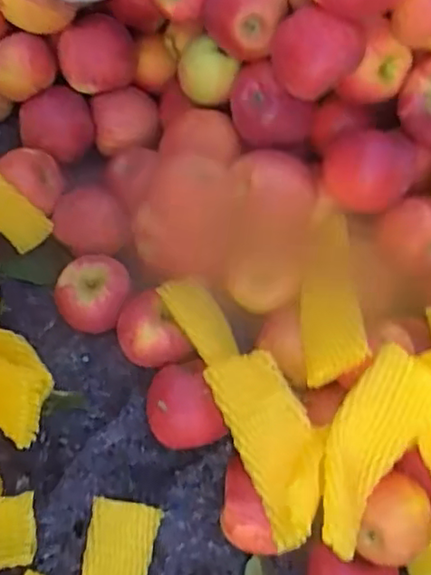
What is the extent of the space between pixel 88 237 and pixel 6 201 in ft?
0.280

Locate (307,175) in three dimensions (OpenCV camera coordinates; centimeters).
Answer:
(8.6, -10.6, 56.6)

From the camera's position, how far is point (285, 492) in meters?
0.453

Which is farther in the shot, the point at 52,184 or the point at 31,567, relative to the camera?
the point at 52,184

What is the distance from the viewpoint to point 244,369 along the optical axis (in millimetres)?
516

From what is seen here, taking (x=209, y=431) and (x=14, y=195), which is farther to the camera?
(x=14, y=195)

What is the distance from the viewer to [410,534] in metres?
0.471

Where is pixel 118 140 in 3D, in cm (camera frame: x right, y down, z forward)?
(-10.6, -16.1, 66.8)

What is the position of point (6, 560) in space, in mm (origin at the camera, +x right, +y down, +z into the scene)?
(-171, 223, 523)

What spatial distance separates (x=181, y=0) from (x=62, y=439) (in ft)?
1.436

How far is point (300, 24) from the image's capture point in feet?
1.643

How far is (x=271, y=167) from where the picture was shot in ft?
1.852

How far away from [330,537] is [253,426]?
0.321ft

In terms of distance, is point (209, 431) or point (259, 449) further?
point (209, 431)

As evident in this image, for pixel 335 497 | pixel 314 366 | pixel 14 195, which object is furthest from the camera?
pixel 14 195

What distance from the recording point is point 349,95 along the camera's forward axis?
0.566 m

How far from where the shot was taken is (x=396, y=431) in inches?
18.12

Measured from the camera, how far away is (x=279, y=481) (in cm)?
47.0

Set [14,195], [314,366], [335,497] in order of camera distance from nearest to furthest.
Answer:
[335,497], [314,366], [14,195]

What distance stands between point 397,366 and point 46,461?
13.39 inches

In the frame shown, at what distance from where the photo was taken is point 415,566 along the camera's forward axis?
20.34 inches

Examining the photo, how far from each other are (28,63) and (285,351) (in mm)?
390

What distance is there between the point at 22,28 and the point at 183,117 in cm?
19.4
